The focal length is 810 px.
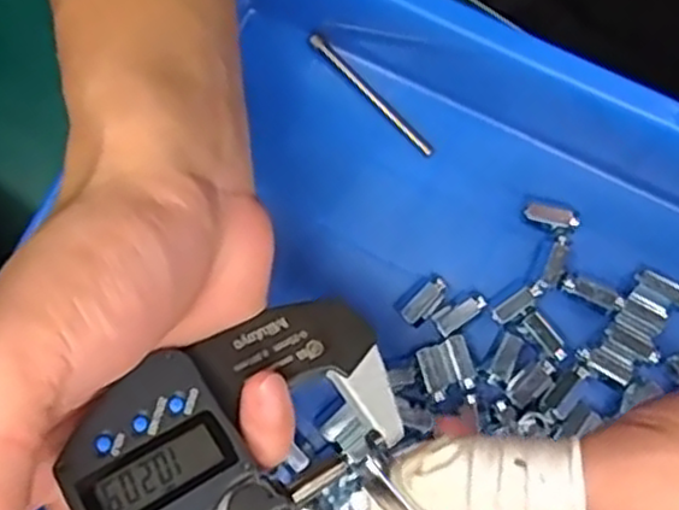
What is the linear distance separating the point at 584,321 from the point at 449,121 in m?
0.099

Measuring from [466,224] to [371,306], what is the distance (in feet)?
0.172

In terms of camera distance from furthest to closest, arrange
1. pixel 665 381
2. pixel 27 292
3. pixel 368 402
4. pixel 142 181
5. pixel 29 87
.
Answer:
pixel 29 87, pixel 665 381, pixel 368 402, pixel 142 181, pixel 27 292

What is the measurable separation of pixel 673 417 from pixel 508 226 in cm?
15.0

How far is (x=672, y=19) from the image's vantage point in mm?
455

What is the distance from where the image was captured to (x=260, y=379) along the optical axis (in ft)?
0.677

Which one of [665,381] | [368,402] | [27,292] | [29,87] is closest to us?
[27,292]

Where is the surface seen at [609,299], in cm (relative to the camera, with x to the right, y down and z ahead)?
(10.7, 1.8, 32.3)

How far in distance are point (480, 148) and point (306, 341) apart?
14.8cm

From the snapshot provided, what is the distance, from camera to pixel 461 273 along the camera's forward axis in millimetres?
335

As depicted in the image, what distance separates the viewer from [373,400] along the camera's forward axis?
226 mm

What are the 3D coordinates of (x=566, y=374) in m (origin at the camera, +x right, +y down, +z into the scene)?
(0.089, 0.046, 0.319)

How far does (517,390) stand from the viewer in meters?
0.320

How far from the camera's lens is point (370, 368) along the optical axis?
23.1 cm

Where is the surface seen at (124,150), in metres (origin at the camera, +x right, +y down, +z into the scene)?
(-0.051, -0.025, 0.191)

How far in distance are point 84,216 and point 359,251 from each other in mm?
171

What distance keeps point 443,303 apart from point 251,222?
0.446 feet

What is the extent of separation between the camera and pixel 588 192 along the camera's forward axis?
0.334m

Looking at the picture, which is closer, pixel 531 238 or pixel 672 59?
pixel 531 238

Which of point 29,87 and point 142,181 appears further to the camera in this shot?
point 29,87

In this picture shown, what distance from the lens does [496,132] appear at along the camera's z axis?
0.340 metres

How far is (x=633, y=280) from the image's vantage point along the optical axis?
33.1 centimetres

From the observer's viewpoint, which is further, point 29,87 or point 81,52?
point 29,87
